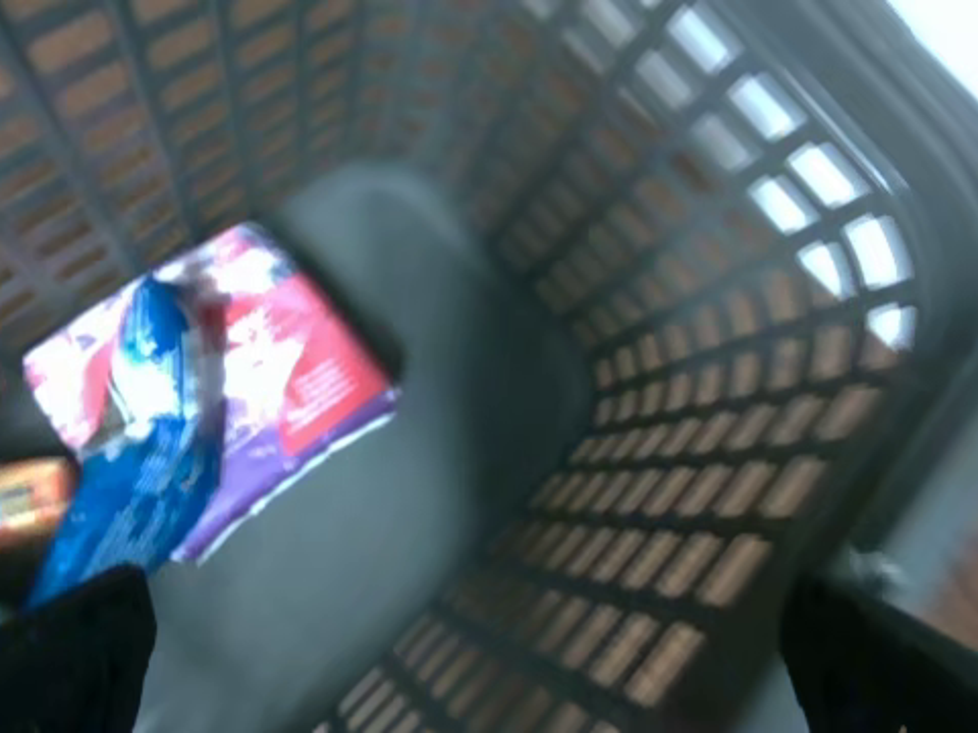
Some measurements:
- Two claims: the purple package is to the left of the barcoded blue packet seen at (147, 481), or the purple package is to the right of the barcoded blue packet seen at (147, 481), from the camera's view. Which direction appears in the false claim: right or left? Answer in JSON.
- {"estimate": "left"}
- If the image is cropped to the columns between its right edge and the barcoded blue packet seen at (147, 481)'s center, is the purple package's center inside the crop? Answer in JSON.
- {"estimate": "yes"}
